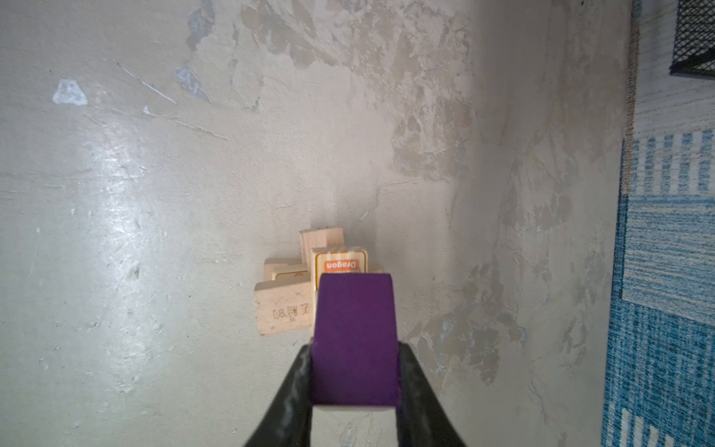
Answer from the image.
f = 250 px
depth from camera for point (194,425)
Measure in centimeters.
I'd say 19.8 centimeters.

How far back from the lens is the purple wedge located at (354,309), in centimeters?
About 9.2 centimeters from the camera.

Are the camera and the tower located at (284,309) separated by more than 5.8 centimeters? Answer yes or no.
yes

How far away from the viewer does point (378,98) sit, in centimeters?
Estimated at 21.7 centimeters.

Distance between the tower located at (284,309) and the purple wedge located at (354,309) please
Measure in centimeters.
Straight line: 6.1 centimeters.

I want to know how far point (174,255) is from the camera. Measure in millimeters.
About 185 millimeters.

